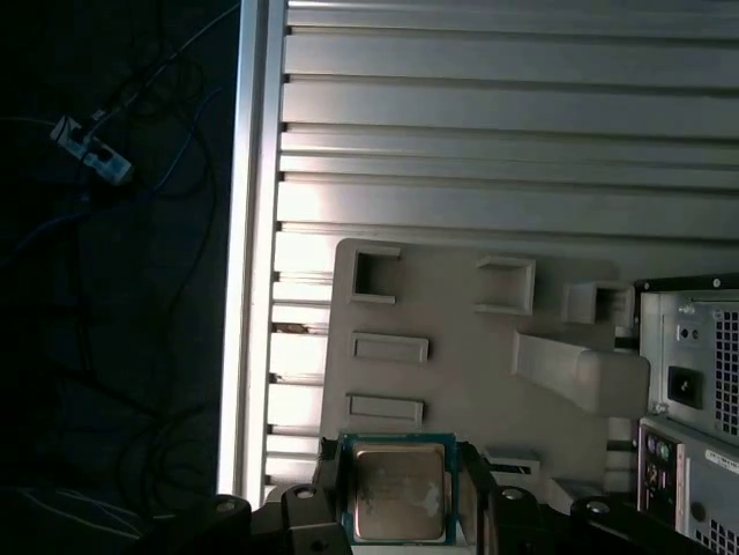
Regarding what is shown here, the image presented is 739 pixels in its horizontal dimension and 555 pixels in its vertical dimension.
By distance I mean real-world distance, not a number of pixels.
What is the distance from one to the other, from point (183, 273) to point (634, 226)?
1.101m

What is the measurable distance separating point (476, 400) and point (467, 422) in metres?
0.018

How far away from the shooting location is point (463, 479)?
134 mm

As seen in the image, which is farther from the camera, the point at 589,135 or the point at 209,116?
the point at 209,116

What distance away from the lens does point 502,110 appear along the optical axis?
1.180 feet

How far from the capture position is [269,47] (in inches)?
14.33

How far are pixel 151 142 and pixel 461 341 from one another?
1.165 metres

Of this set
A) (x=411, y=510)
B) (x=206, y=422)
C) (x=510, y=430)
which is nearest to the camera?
(x=411, y=510)

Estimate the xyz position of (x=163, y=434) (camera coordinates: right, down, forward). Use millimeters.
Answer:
(-543, 396, 1195)

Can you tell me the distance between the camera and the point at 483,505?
114 millimetres

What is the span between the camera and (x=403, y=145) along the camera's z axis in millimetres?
361

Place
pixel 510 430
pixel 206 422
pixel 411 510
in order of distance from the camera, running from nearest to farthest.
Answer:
pixel 411 510 < pixel 510 430 < pixel 206 422

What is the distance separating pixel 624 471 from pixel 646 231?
0.186 metres

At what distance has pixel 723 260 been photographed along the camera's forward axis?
35.2cm

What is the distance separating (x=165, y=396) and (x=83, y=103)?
81.7 cm

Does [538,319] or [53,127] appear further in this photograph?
[53,127]

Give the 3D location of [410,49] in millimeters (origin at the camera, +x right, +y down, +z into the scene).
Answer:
(33, -187, 363)

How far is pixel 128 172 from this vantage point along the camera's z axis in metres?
1.209

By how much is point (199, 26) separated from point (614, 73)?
1.209 m

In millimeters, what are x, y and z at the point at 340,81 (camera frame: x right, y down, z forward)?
(-24, -162, 364)

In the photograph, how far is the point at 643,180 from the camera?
0.356 metres

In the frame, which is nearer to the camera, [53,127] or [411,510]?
[411,510]

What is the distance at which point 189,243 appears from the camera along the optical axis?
3.958ft
